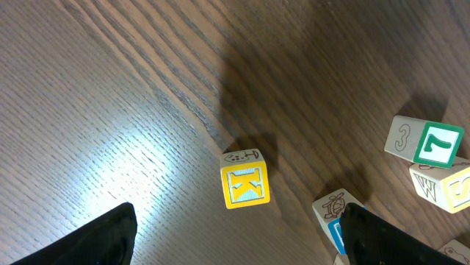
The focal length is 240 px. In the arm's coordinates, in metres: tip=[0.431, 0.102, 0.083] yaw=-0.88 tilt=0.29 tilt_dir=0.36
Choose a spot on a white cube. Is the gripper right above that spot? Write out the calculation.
White cube: at (328, 206)
Going straight down, the gripper lands at: (226, 168)
Error right in the image ≈ 0.080 m
Error up in the image ≈ -0.037 m
Image right, in the arm's axes = (cos(yaw), sin(yaw)) = (cos(-0.88), sin(-0.88)) = (0.637, -0.771)
Image up, in the arm's axes = (-sin(yaw), cos(yaw)) = (0.771, 0.637)
Move = error right * image right + error up * image up = 0.080 * (0.637, -0.771) + (-0.037) * (0.771, 0.637) = (0.022, -0.085) m
Goal = tip + move = (0.431, 0.102) + (0.022, -0.085) = (0.453, 0.017) m
Length of the move = sqrt(0.022^2 + (-0.085)^2) = 0.088 m
Lined up (within 0.02 m)? 0.088 >= 0.02, so no
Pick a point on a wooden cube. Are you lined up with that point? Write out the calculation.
Wooden cube: at (244, 171)
Going straight down, the gripper lands at: (226, 168)
Error right in the image ≈ 0.011 m
Error up in the image ≈ -0.003 m
Image right, in the arm's axes = (cos(yaw), sin(yaw)) = (cos(-0.88), sin(-0.88)) = (0.637, -0.771)
Image up, in the arm's axes = (-sin(yaw), cos(yaw)) = (0.771, 0.637)
Move = error right * image right + error up * image up = 0.011 * (0.637, -0.771) + (-0.003) * (0.771, 0.637) = (0.005, -0.010) m
Goal = tip + move = (0.431, 0.102) + (0.005, -0.010) = (0.436, 0.092) m
Length of the move = sqrt(0.005^2 + (-0.010)^2) = 0.011 m
Lined up (within 0.02 m)? 0.011 < 0.02, so yes
